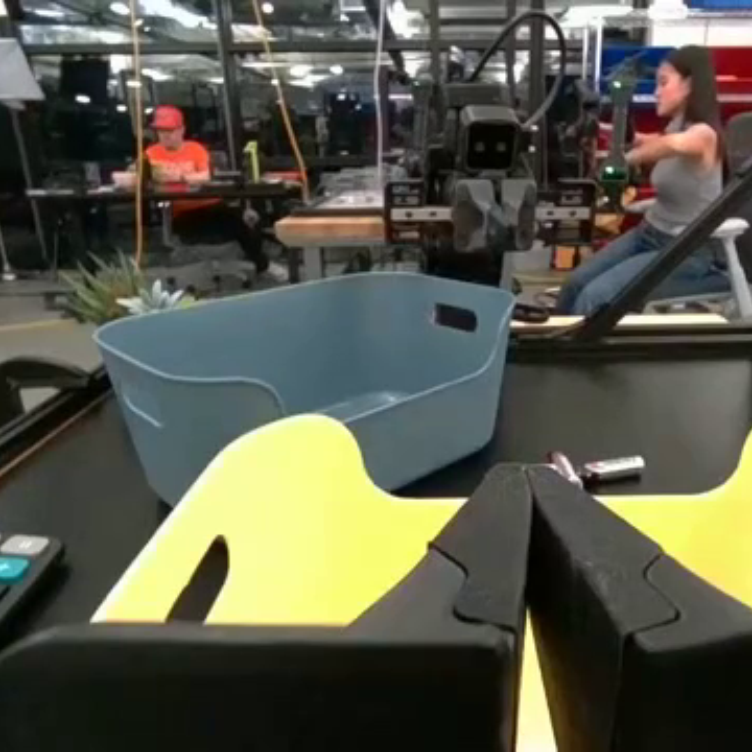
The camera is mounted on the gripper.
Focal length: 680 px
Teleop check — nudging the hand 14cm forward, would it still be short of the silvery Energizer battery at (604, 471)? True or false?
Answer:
true
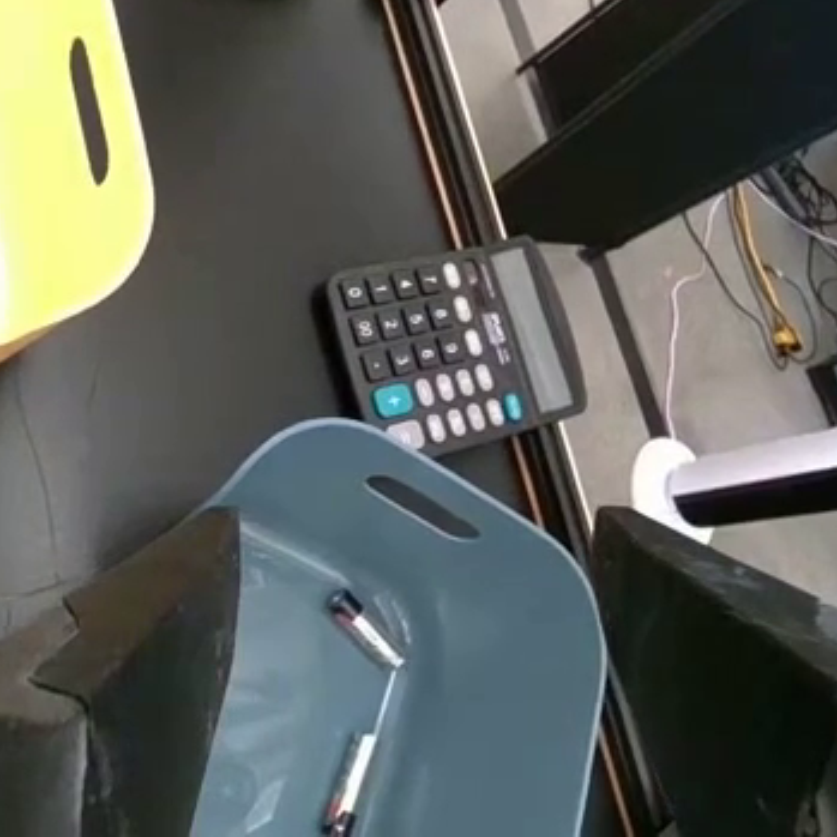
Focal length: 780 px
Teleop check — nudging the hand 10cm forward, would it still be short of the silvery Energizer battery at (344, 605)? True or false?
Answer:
true
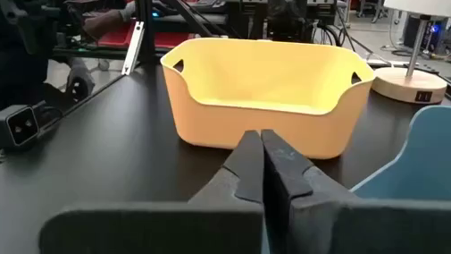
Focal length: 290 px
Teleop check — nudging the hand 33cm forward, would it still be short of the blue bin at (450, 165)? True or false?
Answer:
false
